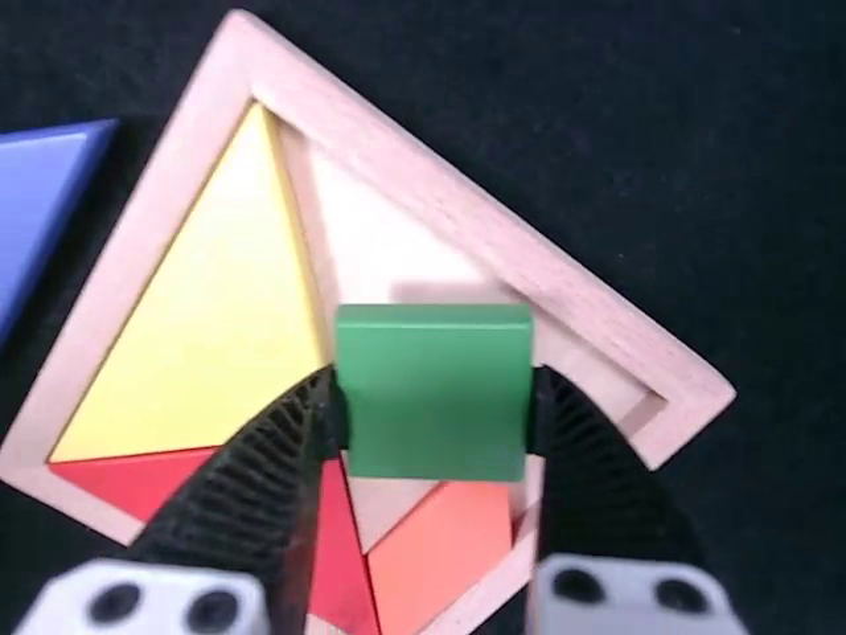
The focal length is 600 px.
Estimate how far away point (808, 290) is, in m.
0.128
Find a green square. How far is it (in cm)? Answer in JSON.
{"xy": [432, 376], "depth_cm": 11.5}
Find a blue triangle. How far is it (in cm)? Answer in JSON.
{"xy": [48, 164], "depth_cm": 11.6}
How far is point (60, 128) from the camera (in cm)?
11.6
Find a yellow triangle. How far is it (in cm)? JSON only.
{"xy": [221, 334], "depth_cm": 12.9}
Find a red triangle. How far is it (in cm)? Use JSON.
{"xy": [136, 483], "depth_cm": 14.3}
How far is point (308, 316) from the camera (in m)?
0.127
